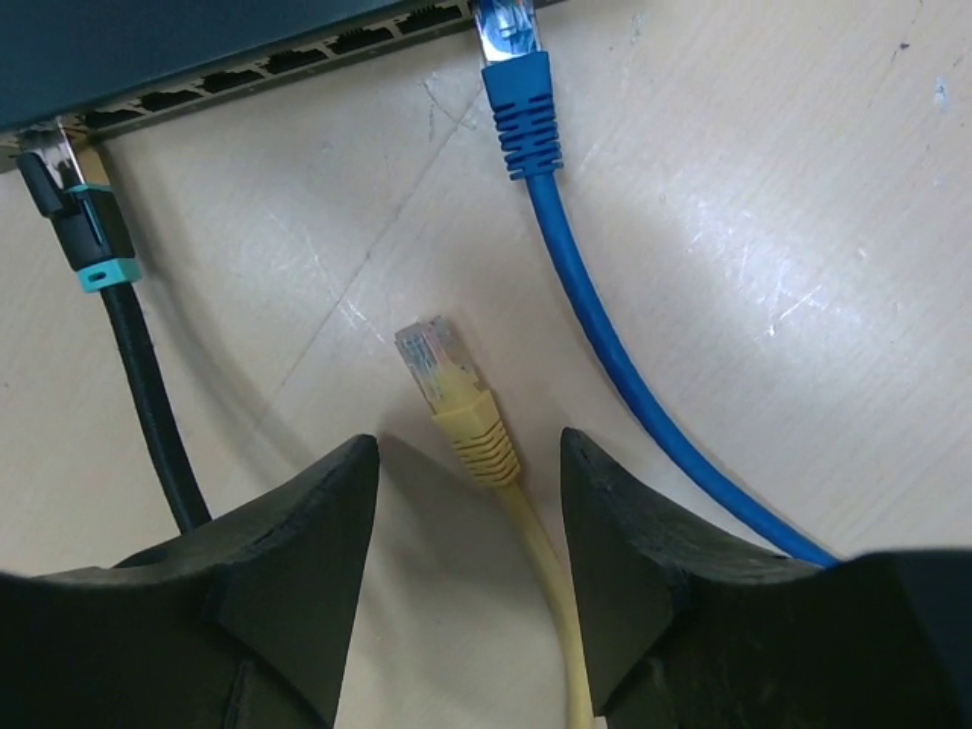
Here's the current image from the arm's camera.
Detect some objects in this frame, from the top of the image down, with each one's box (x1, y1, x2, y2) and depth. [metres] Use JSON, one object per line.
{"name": "blue ethernet cable", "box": [474, 0, 838, 566], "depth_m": 0.115}
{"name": "black ethernet cable", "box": [17, 125, 211, 533], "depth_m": 0.127}
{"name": "yellow ethernet cable", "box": [396, 317, 594, 729], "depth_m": 0.141}

